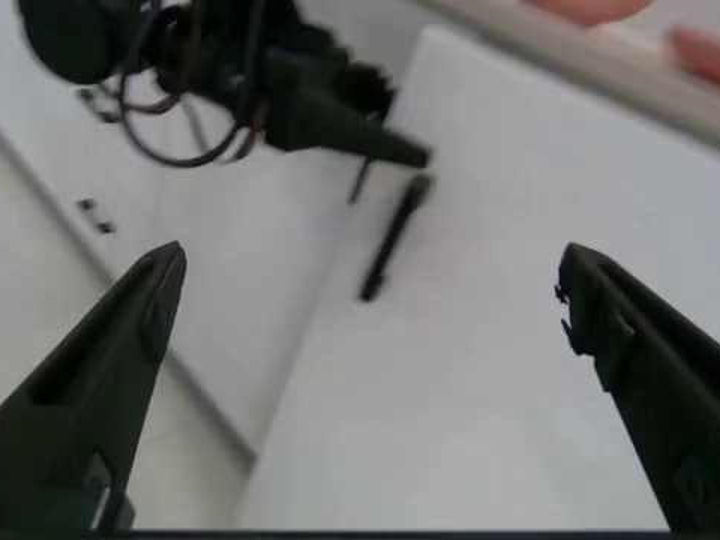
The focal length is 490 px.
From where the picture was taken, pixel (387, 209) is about 422 mm away.
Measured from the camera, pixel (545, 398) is 383 mm away.
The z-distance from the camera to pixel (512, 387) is 400 mm.
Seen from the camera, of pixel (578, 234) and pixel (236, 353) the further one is pixel (236, 353).
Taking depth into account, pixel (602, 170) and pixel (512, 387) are 183 mm apart.
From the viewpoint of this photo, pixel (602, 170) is 313 mm away.
